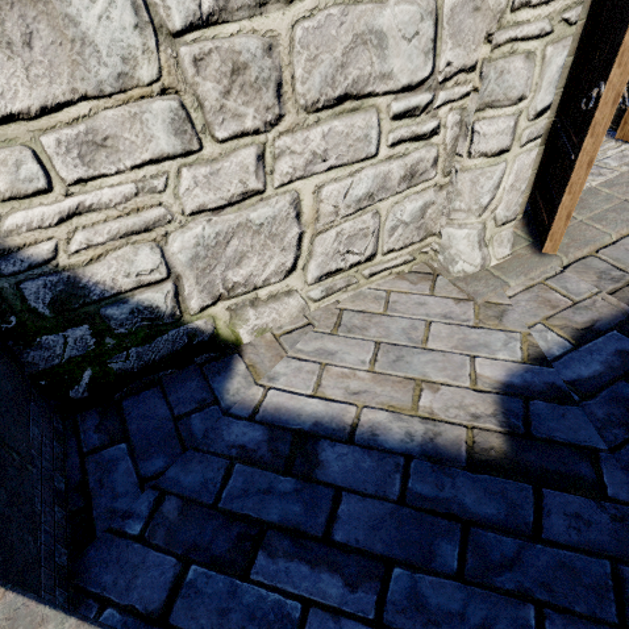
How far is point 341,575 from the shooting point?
1.81 meters

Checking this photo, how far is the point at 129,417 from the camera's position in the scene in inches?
99.0

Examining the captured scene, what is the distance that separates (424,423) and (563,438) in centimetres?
70

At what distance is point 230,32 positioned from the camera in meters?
1.89

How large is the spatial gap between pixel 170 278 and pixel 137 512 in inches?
50.2

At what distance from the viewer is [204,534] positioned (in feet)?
6.48

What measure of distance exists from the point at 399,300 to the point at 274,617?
2166 millimetres

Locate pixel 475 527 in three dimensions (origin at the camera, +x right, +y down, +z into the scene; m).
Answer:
(0.75, 1.00, 1.94)

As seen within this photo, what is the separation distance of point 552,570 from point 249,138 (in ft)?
7.94

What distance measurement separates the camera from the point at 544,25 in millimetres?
2389

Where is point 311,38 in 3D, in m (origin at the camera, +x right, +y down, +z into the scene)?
(-0.02, -1.27, 2.08)

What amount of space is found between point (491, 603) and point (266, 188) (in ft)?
7.35

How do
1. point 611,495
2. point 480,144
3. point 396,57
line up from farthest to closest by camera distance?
1. point 480,144
2. point 396,57
3. point 611,495

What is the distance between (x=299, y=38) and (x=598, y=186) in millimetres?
3313

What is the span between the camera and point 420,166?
2.86 meters

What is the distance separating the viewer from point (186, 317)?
2.58m

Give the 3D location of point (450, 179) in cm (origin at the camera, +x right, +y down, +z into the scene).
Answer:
(93, -91, 306)

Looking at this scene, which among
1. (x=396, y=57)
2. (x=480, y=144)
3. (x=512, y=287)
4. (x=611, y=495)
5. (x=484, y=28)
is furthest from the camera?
(x=512, y=287)

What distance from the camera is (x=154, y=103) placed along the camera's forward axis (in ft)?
6.15

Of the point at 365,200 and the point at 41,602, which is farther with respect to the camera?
the point at 365,200

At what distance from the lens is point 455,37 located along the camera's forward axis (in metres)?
2.47

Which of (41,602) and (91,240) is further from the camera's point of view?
(91,240)

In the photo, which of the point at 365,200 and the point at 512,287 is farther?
the point at 512,287
